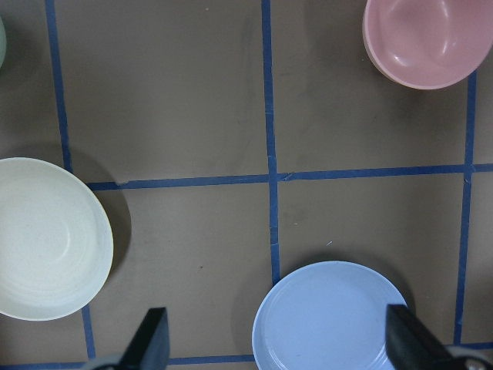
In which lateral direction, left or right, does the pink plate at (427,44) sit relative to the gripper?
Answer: Right
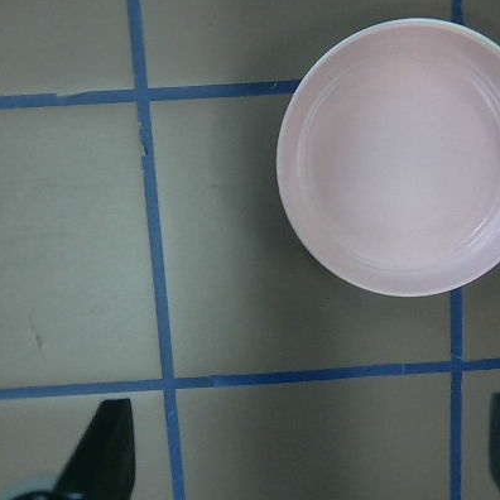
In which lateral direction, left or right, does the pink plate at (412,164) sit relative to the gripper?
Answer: Right
